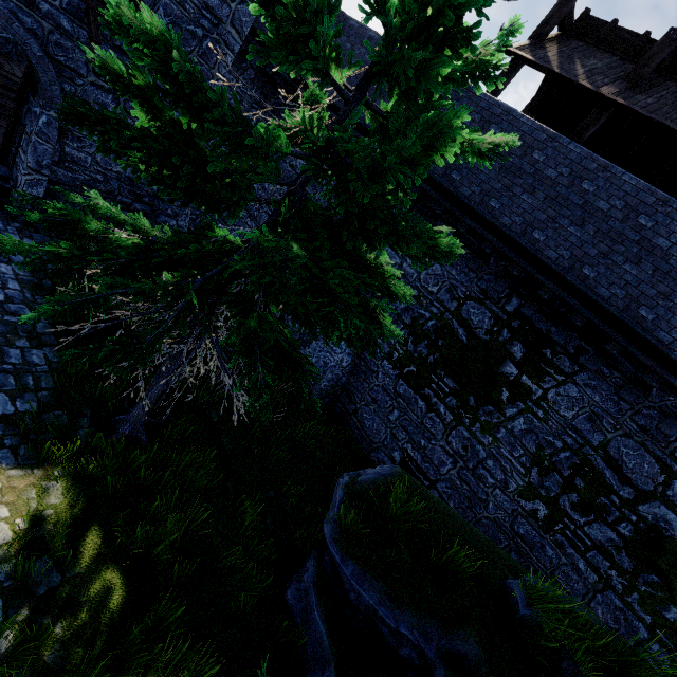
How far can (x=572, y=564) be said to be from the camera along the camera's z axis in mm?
8688

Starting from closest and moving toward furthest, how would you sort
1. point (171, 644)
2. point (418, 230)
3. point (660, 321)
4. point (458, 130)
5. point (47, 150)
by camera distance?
point (458, 130)
point (418, 230)
point (171, 644)
point (660, 321)
point (47, 150)

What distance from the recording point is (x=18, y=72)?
11.9m

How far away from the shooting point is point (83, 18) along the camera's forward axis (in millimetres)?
7449

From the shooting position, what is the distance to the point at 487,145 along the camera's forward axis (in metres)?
3.67

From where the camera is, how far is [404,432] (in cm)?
1115

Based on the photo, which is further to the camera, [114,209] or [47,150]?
[47,150]

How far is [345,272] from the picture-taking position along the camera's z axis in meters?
4.20

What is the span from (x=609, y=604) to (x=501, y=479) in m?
3.47

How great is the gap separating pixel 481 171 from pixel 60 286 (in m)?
11.5

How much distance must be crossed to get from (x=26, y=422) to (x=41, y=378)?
1.13m

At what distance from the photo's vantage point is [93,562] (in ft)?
15.4

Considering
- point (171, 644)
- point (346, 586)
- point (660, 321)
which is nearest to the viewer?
point (171, 644)

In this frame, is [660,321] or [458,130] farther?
[660,321]

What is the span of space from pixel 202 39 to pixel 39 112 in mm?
4438

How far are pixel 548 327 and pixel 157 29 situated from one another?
32.3 ft

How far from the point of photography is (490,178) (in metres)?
9.56

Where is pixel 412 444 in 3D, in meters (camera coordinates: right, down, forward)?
(2.39, 3.46, 11.01)

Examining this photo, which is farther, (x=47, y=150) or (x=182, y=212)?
(x=182, y=212)

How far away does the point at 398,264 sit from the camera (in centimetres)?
1146

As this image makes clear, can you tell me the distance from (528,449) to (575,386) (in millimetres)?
2085

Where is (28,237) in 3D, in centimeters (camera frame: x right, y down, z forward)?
(-803, -261, 876)

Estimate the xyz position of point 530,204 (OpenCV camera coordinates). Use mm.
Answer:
(5114, -3564, 9016)
